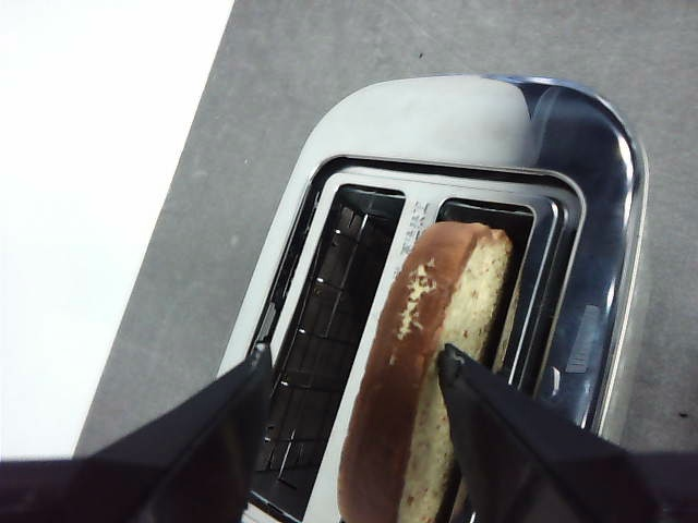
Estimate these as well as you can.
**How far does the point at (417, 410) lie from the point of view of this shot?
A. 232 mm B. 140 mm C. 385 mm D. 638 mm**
B

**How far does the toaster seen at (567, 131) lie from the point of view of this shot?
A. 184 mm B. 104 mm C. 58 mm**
A

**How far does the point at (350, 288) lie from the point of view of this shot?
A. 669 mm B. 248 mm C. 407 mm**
B

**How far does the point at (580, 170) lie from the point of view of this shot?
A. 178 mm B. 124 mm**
A

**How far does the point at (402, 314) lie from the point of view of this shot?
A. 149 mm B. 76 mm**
A

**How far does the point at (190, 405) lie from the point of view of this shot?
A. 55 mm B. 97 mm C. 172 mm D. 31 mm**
B

